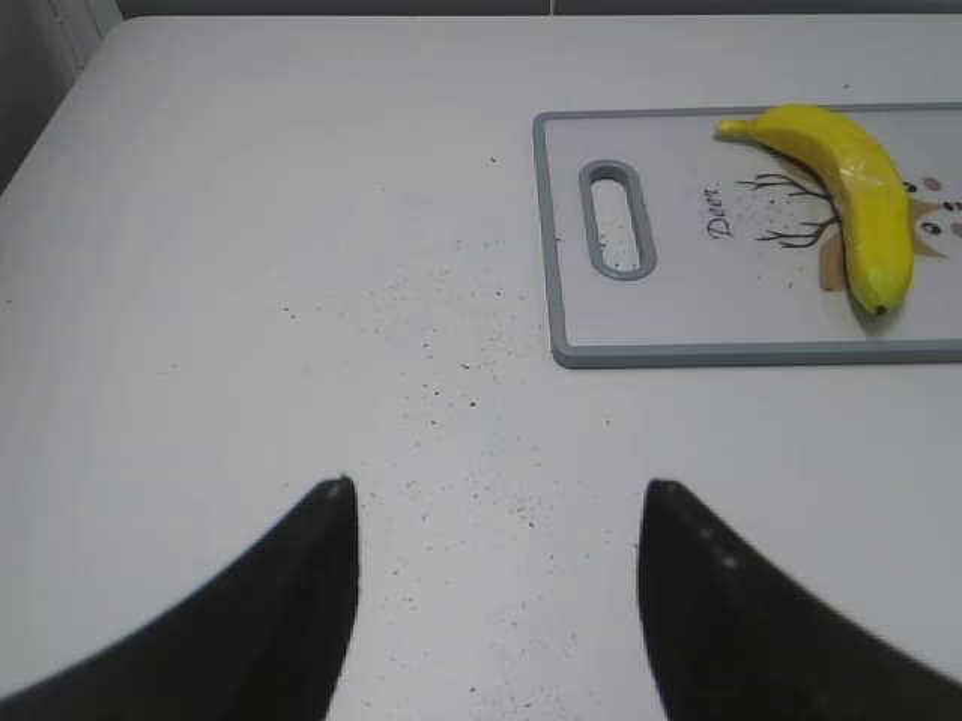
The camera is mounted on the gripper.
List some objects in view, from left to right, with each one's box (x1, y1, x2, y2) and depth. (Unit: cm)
1. gray cutting board: [534, 105, 962, 368], 45.7 cm
2. yellow banana: [717, 105, 914, 315], 43.4 cm

